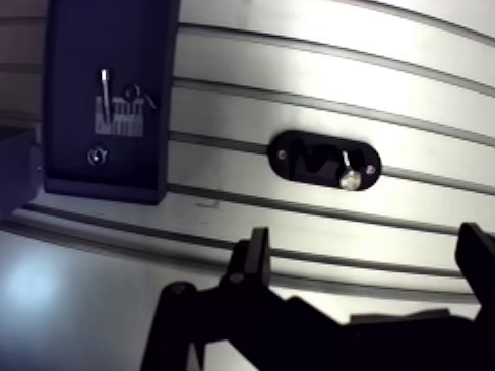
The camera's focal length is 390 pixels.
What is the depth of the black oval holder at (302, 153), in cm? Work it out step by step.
Real size ≈ 10.4 cm
Edges: (268, 151), (381, 170)
Size in pixels = √((381 - 268)² + (170 - 151)²) = 115 px
Distance from the camera = focal length · real size / size in pixels = 390 · 10.4 / 115 = 35.3 cm
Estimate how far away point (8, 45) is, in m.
0.31
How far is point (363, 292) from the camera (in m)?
0.39
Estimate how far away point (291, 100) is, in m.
0.35
